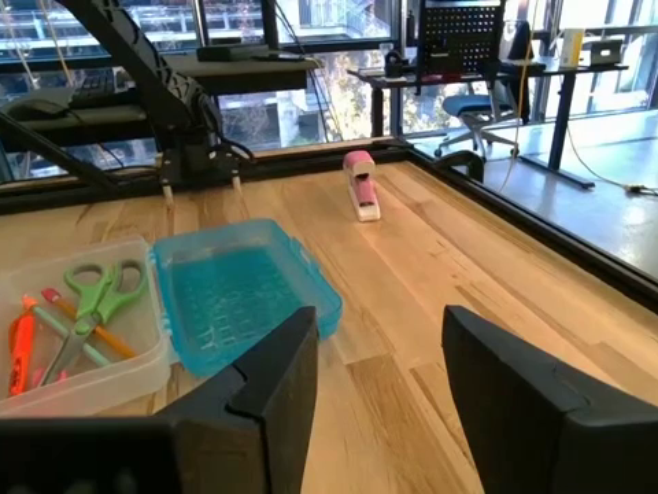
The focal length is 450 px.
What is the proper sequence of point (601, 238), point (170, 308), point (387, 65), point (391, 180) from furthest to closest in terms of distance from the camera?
point (387, 65), point (601, 238), point (391, 180), point (170, 308)

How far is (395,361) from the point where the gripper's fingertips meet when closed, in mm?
251

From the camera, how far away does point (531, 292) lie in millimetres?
420

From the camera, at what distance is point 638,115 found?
446.0 centimetres

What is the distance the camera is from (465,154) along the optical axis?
0.712 meters

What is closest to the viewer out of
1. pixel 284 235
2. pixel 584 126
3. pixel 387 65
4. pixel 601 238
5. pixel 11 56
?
pixel 284 235

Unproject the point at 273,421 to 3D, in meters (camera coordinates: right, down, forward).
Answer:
(-0.008, 0.024, 0.062)

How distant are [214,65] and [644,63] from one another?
4.904m

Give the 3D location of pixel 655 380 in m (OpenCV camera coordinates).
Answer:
(0.238, 0.097, 0.316)

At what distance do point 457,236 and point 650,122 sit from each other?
4.894 metres

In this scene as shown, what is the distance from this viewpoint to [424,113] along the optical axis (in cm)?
356.2

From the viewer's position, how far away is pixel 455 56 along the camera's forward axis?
229.7 cm

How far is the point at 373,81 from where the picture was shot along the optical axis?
2.504 metres

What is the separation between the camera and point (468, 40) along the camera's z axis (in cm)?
226.8

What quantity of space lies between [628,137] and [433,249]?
4.315m

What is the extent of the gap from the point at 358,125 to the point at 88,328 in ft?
10.604

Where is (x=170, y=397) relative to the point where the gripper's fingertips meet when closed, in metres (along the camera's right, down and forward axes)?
(-0.127, 0.089, 0.214)

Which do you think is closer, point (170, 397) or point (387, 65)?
point (170, 397)

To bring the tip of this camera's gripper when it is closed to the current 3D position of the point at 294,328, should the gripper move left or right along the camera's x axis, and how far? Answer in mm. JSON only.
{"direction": "left", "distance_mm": 21}

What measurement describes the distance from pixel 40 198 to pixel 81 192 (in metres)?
0.057

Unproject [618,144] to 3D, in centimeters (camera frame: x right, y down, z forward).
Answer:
(244.8, -86.2, 368.5)

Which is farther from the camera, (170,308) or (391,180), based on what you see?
(391,180)

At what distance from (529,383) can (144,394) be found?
310 millimetres

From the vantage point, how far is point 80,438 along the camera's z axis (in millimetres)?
36

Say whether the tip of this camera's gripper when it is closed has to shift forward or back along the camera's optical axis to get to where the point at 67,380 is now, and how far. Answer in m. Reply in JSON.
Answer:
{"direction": "forward", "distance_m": 0.180}

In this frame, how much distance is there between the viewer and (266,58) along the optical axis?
1.114 meters

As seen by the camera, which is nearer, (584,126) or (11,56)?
(11,56)
